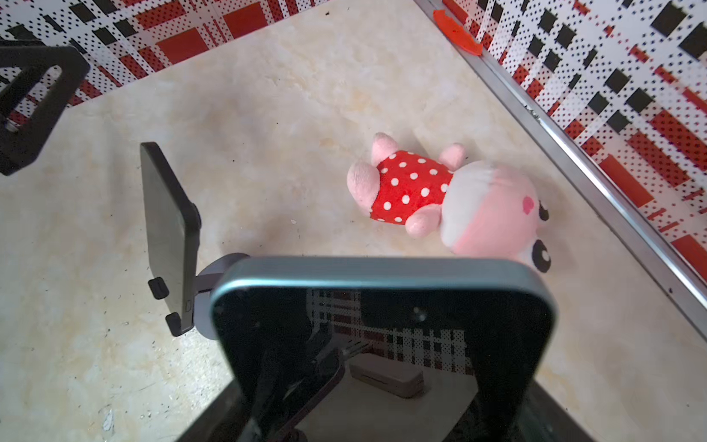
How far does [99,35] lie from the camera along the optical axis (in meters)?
0.469

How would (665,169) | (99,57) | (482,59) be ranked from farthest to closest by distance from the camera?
1. (99,57)
2. (482,59)
3. (665,169)

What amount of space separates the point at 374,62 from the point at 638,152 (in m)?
0.355

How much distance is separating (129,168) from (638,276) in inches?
24.57

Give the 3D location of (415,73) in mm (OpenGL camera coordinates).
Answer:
(92, 202, -410)

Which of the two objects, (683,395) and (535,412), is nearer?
(535,412)

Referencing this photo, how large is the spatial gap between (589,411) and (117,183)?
23.08 inches

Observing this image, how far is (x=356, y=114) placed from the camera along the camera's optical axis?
39.8 cm

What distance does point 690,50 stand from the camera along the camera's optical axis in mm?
224

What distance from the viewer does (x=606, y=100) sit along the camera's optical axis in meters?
0.310

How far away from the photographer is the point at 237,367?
2.77 inches

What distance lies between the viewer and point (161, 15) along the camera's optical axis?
47.7cm

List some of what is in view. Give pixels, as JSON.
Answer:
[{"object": "phone", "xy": [386, 322]}]

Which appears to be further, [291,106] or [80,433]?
[291,106]

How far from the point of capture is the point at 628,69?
27.4cm

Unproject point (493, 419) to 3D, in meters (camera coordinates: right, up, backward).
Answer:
(0.035, -0.047, -0.070)

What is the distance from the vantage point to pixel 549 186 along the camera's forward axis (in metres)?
0.326

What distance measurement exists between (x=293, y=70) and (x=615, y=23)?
1.305ft
